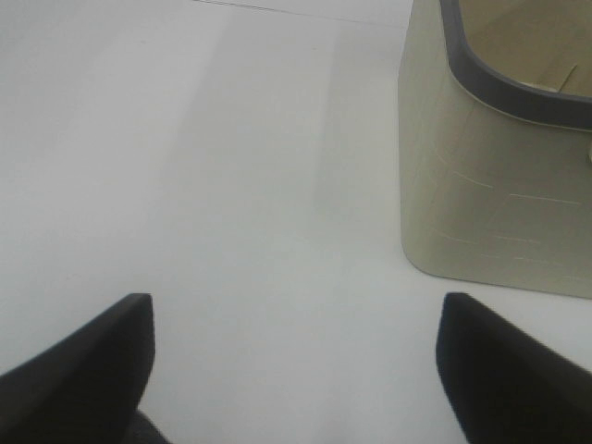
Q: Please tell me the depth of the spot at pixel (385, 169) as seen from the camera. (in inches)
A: ~19.3 inches
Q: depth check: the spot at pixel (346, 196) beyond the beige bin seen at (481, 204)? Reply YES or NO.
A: YES
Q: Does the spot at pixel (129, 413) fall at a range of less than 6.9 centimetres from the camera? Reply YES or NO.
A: NO
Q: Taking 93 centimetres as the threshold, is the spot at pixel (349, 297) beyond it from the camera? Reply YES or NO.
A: NO
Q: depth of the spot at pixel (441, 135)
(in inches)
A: ~12.3 inches
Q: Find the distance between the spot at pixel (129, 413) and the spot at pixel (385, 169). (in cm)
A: ~41.6 centimetres
